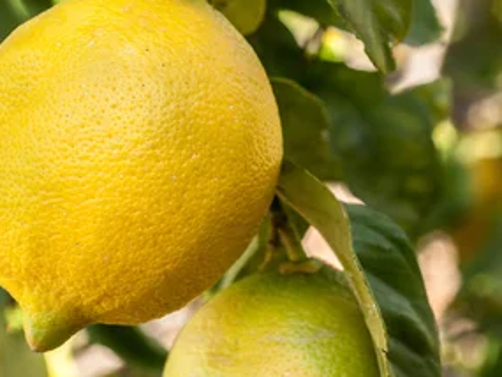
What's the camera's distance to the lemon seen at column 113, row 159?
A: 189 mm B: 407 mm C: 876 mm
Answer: B: 407 mm
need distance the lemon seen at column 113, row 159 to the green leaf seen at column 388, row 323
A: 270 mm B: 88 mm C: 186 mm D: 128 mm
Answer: B: 88 mm
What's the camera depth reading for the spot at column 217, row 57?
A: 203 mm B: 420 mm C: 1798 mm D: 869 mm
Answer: B: 420 mm
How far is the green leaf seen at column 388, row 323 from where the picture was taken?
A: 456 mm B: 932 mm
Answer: A: 456 mm
